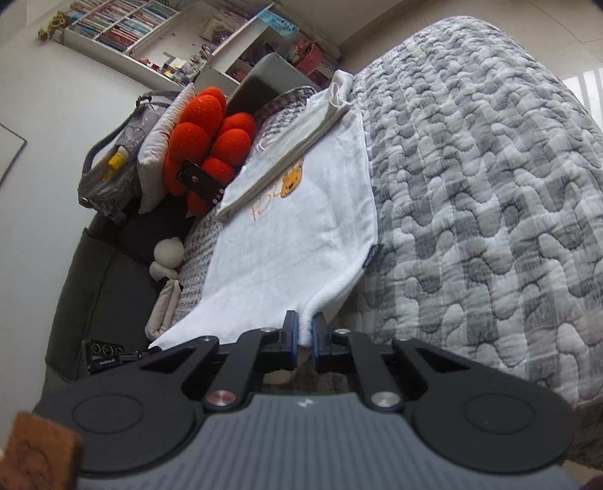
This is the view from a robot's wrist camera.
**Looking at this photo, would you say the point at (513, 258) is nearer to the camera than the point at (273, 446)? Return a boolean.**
false

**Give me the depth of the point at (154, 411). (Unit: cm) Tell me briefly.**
Approximately 4.8 centimetres.

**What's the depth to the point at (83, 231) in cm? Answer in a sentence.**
The point at (83, 231) sits about 92.5 centimetres away.

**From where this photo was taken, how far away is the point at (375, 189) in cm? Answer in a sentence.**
Its depth is about 24.4 centimetres.

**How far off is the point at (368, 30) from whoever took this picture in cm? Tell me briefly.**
Maybe 161.0 centimetres.

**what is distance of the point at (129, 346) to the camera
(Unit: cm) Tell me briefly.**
78.7 centimetres.

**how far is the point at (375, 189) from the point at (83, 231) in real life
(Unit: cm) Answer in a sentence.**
That's roughly 121.2 centimetres.

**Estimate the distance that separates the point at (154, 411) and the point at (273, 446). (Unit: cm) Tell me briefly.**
About 2.8 centimetres, straight-line.

